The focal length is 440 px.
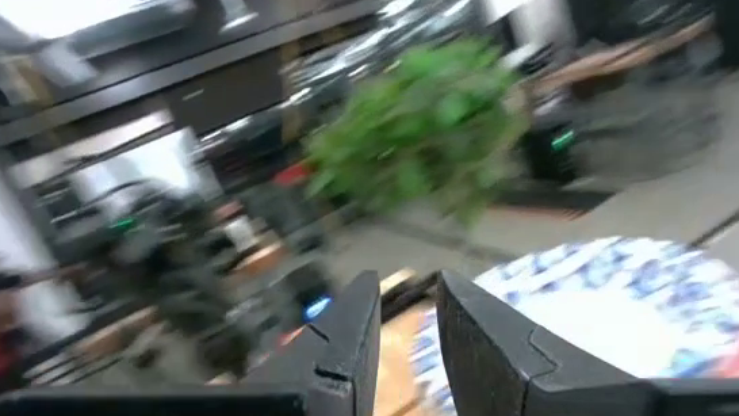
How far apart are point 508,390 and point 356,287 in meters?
0.039

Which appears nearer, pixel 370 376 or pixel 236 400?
pixel 236 400

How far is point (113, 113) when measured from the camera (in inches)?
110.05

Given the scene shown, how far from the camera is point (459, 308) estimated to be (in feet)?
0.272

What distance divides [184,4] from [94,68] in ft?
2.273

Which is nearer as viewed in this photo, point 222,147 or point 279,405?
point 279,405

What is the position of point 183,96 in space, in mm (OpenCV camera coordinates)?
(-1223, -729, 2914)

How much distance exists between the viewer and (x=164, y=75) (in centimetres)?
285.6

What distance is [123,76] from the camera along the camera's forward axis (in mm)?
2804

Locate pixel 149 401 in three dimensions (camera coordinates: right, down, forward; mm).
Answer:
(-17, 15, 34)

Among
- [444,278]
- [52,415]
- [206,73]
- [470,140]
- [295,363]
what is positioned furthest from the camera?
[206,73]

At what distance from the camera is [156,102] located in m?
2.867

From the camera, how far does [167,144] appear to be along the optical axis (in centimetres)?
289.9

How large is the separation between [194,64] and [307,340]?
3.195 metres

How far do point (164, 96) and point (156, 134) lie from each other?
252 mm

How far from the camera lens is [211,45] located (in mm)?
2923

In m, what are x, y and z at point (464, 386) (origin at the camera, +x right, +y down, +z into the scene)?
(0.018, 0.034, 0.082)

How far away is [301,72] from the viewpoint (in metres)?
3.077

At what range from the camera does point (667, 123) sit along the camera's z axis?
262.0cm

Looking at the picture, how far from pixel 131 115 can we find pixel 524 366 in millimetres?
3231

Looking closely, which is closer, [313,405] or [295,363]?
[313,405]

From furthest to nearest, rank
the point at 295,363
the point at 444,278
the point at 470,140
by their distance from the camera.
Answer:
the point at 470,140 → the point at 444,278 → the point at 295,363

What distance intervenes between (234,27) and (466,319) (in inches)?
127.93
